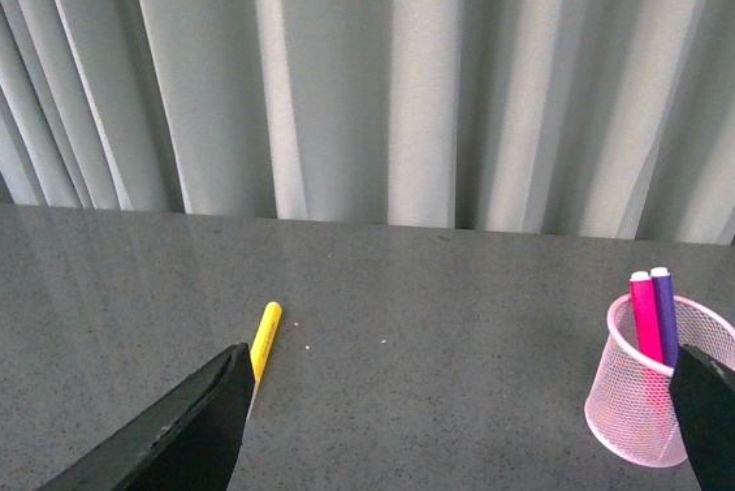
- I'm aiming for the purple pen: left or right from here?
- right
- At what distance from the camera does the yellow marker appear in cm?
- approximately 44.6 cm
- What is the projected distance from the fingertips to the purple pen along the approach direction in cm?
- approximately 22.0 cm
